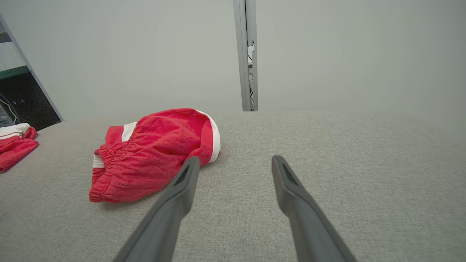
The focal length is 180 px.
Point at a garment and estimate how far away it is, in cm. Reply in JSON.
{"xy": [157, 152], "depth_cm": 21.1}
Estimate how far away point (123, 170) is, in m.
0.200
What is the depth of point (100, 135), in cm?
40.0
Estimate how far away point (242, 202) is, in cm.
20.7
